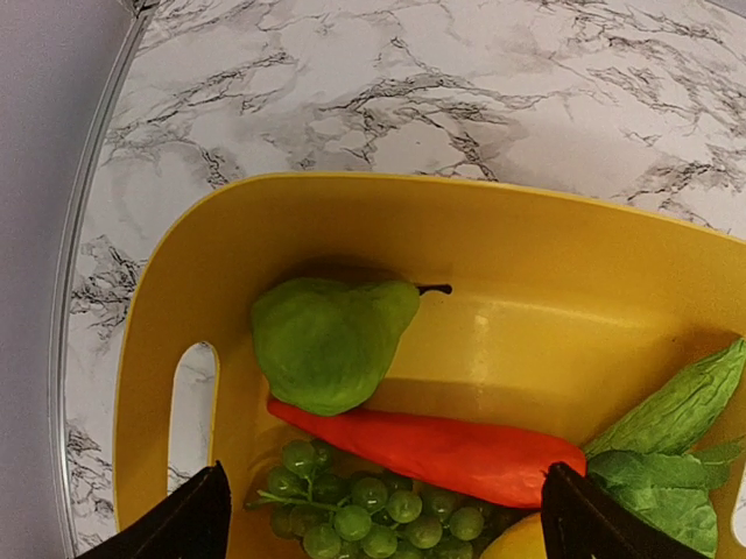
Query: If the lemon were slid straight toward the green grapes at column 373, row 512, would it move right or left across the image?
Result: left
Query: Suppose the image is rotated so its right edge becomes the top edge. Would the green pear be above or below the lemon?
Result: below
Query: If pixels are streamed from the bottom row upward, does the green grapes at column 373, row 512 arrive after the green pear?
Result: no
